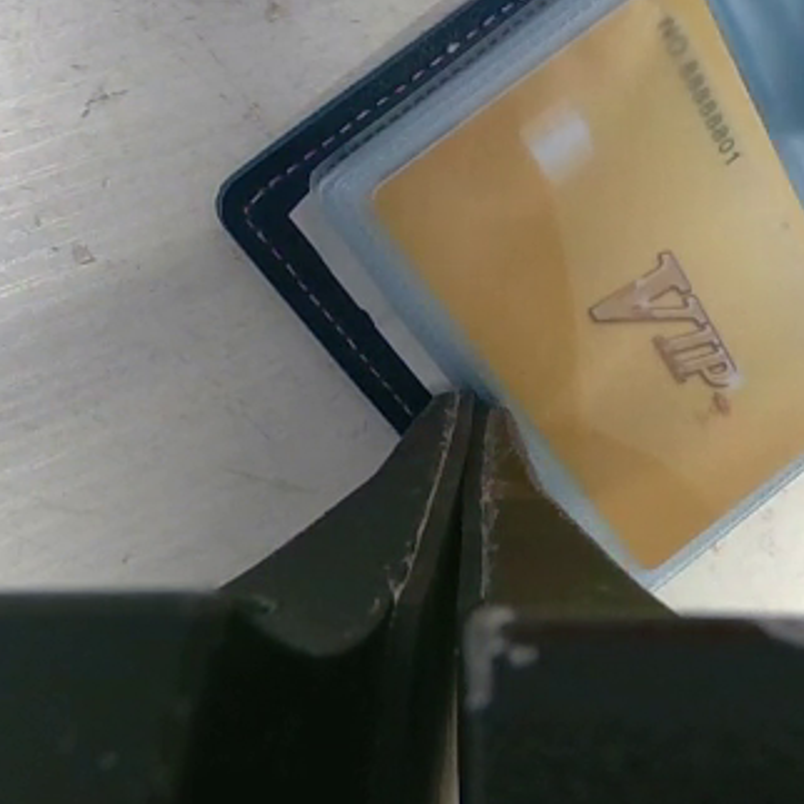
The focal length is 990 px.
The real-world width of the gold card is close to 5.5cm.
